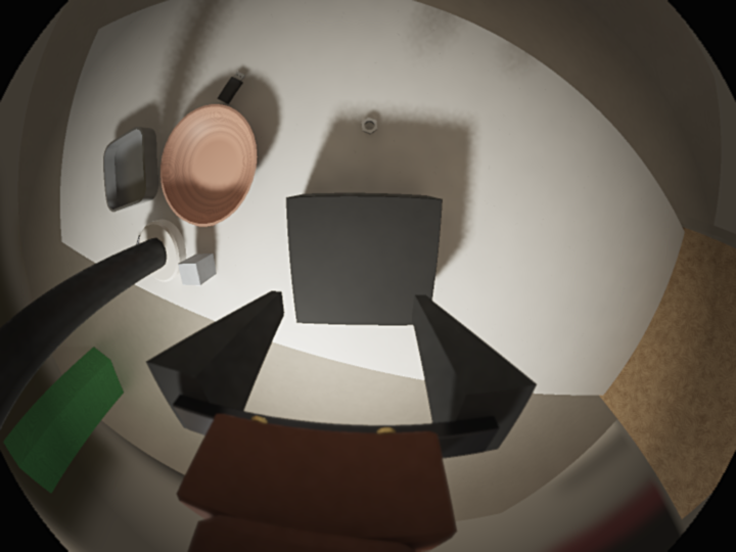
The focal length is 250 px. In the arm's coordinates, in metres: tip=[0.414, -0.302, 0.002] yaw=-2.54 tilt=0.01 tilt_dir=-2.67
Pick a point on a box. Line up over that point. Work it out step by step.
Box: at (361, 256)
Where the gripper would land: (354, 257)
Error right in the picture ≈ 0.005 m
Error up in the picture ≈ 0.002 m
Picture right, in the arm's axes = (cos(yaw), sin(yaw)) = (cos(-2.54), sin(-2.54)) = (-0.824, -0.566)
Picture up, in the arm's axes = (-sin(yaw), cos(yaw)) = (0.566, -0.824)
Move = error right × picture right + error up × picture up = 0.005 × (-0.824, -0.566) + 0.002 × (0.566, -0.824) = (-0.003, -0.004) m
New position = tip + move = (0.414, -0.302) + (-0.003, -0.004) = (0.411, -0.306) m
Distance to move = √((-0.003)² + (-0.004)²) = 0.005 m
Already lined up (within 0.02 m)? 0.005 < 0.02, so yes
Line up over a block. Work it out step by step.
Block: at (197, 269)
Where the gripper would land: (354, 257)
Error right in the picture ≈ -0.193 m
Error up in the picture ≈ -0.024 m
Picture right, in the arm's axes = (cos(yaw), sin(yaw)) = (cos(-2.54), sin(-2.54)) = (-0.824, -0.566)
Picture up, in the arm's axes = (-sin(yaw), cos(yaw)) = (0.566, -0.824)
Move = error right × picture right + error up × picture up = -0.193 × (-0.824, -0.566) + (-0.024) × (0.566, -0.824) = (0.145, 0.129) m
New position = tip + move = (0.414, -0.302) + (0.145, 0.129) = (0.559, -0.173) m
Distance to move = √(0.145² + 0.129²) = 0.194 m
Already lined up (within 0.02 m)? 0.194 ≥ 0.02, so no
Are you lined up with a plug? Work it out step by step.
Plug: at (231, 88)
Where the gripper would land: (354, 257)
Error right in the picture ≈ -0.154 m
Error up in the picture ≈ 0.194 m
Picture right, in the arm's axes = (cos(yaw), sin(yaw)) = (cos(-2.54), sin(-2.54)) = (-0.824, -0.566)
Picture up, in the arm's axes = (-sin(yaw), cos(yaw)) = (0.566, -0.824)
Move = error right × picture right + error up × picture up = -0.154 × (-0.824, -0.566) + 0.194 × (0.566, -0.824) = (0.237, -0.073) m
New position = tip + move = (0.414, -0.302) + (0.237, -0.073) = (0.651, -0.375) m
Distance to move = √(0.237² + (-0.073)²) = 0.248 m
Lined up (within 0.02 m)? 0.248 ≥ 0.02, so no
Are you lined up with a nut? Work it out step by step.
Nut: at (369, 121)
Where the gripper would land: (354, 257)
Error right in the picture ≈ 0.010 m
Error up in the picture ≈ 0.138 m
Picture right, in the arm's axes = (cos(yaw), sin(yaw)) = (cos(-2.54), sin(-2.54)) = (-0.824, -0.566)
Picture up, in the arm's axes = (-sin(yaw), cos(yaw)) = (0.566, -0.824)
Move = error right × picture right + error up × picture up = 0.010 × (-0.824, -0.566) + 0.138 × (0.566, -0.824) = (0.070, -0.119) m
New position = tip + move = (0.414, -0.302) + (0.070, -0.119) = (0.484, -0.421) m
Distance to move = √(0.070² + (-0.119)²) = 0.138 m
Lined up (within 0.02 m)? 0.138 ≥ 0.02, so no
